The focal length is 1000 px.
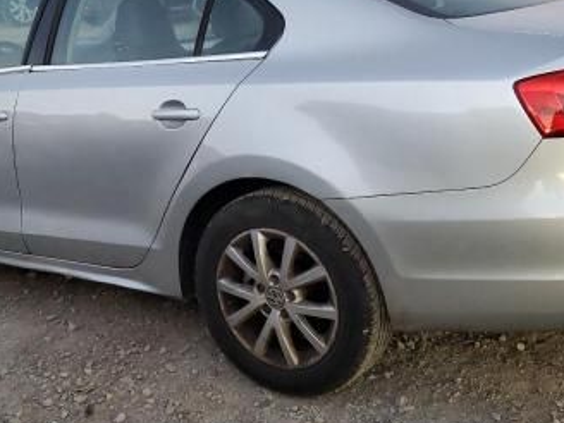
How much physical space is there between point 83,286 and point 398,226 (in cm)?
204

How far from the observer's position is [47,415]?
3486mm

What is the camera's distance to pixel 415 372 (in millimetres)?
3646

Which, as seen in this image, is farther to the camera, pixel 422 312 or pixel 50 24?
pixel 50 24

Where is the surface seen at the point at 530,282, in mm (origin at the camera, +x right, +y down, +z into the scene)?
(719, 206, 2975)

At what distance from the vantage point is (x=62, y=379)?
3748 mm

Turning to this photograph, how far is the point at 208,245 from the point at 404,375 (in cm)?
85

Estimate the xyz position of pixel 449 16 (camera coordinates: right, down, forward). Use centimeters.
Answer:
(55, -64, 328)

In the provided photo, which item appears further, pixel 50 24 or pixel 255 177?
pixel 50 24

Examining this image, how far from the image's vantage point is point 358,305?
319cm

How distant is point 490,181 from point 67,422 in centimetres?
165

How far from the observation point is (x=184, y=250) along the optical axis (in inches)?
143

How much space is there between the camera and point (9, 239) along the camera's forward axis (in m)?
4.16

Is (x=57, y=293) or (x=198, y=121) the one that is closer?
(x=198, y=121)

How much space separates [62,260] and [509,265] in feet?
6.14

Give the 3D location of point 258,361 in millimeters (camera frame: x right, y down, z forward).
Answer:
(-82, 519, 3481)

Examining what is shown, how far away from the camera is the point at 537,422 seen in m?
3.29

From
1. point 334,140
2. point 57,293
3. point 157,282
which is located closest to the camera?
point 334,140

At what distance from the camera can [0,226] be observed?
13.6ft

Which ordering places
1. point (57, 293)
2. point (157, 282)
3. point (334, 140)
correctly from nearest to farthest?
point (334, 140) < point (157, 282) < point (57, 293)

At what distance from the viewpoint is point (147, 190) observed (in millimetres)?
3605

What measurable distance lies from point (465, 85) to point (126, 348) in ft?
5.90

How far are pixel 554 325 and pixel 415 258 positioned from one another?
45 cm
